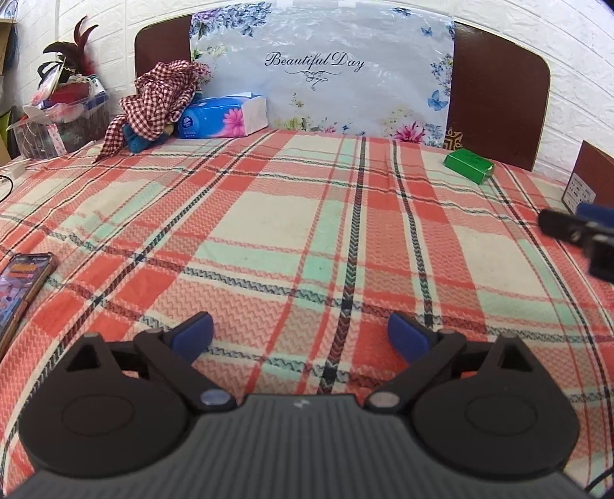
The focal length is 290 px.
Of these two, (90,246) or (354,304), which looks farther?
(90,246)

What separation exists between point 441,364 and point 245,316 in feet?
0.357

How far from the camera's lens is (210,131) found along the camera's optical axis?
0.422m

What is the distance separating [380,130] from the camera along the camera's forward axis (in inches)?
17.81

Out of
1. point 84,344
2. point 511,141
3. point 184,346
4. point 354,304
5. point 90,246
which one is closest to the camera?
point 84,344

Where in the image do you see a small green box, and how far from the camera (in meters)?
(468, 162), 0.328 meters

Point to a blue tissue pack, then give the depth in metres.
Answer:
(225, 116), 0.404 metres

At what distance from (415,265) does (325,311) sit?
78 millimetres

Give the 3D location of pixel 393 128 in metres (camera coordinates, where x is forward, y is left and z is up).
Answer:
(0.444, -0.164, 0.207)

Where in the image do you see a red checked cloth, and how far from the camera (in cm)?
[157,99], 36.3 cm

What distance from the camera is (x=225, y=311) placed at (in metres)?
0.154

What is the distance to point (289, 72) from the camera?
16.74 inches

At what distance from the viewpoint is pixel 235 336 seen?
0.141 metres

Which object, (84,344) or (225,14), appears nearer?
(84,344)

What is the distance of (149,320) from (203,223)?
0.349 ft

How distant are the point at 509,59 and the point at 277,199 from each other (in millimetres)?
479

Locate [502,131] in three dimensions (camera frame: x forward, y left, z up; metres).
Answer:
(0.387, -0.366, 0.210)

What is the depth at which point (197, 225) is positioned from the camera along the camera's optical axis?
0.743 feet

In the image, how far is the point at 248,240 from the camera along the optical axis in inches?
8.28

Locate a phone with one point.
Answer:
(20,283)

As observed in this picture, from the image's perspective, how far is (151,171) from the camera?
1.054 ft
